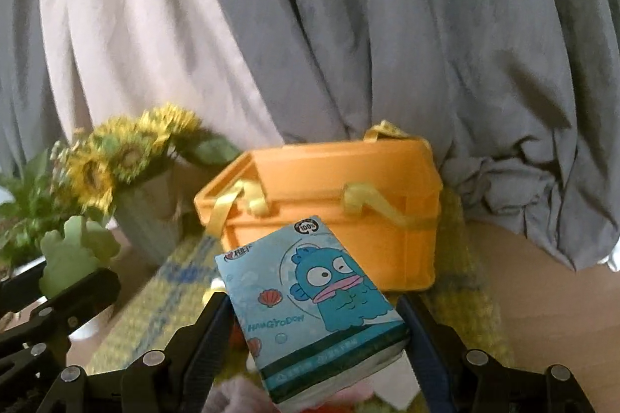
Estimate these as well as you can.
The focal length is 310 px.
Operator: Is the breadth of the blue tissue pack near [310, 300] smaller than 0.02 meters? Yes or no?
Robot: no
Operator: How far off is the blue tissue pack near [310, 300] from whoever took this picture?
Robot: 10.2 centimeters
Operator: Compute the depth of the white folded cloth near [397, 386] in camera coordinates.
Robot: 25.0 centimeters
